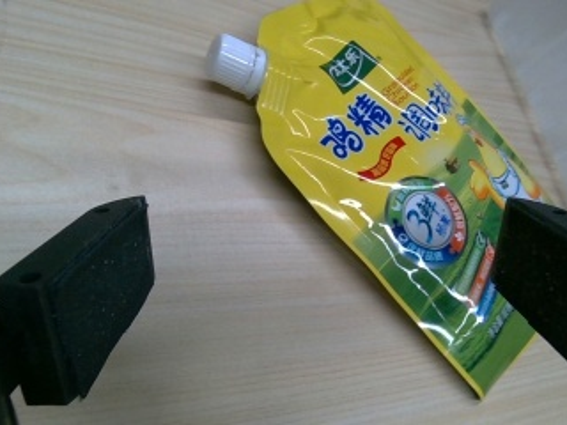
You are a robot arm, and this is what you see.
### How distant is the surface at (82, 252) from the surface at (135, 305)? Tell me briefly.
Roughly 24 mm in a straight line.

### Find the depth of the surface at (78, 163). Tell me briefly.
It's roughly 144 mm from the lens.

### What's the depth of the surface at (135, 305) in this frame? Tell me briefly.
Its depth is about 88 mm.

